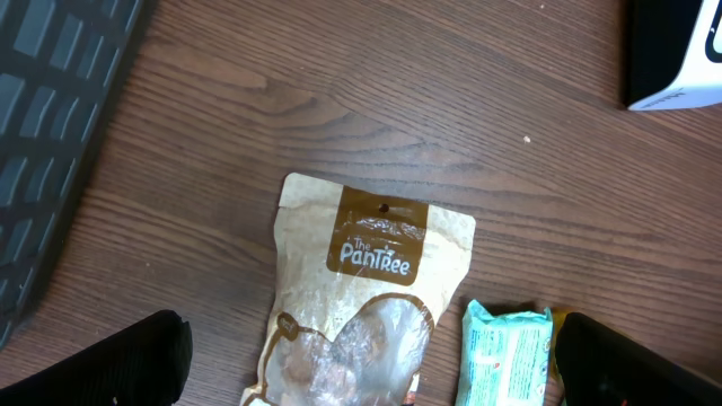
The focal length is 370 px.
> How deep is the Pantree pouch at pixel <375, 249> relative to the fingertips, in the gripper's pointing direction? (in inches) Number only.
6.2
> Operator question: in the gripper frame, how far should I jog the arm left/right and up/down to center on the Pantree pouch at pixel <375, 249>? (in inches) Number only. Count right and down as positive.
[+0.4, +3.0]
